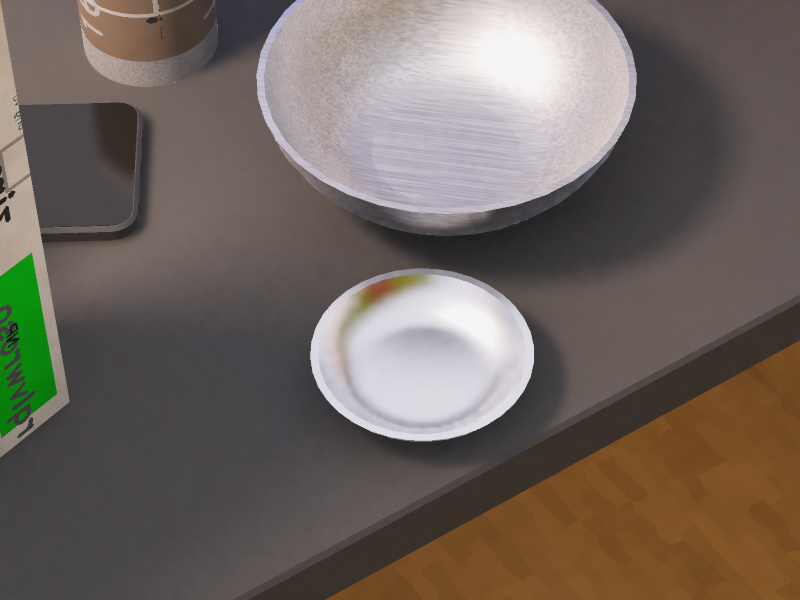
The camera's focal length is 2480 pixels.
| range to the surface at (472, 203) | 101.2 centimetres |
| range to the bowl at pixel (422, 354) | 96.0 centimetres |
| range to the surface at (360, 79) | 105.0 centimetres |
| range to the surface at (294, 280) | 99.1 centimetres |
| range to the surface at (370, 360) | 95.9 centimetres |
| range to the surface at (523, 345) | 94.8 centimetres |
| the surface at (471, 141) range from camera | 103.6 centimetres |
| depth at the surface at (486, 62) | 105.7 centimetres |
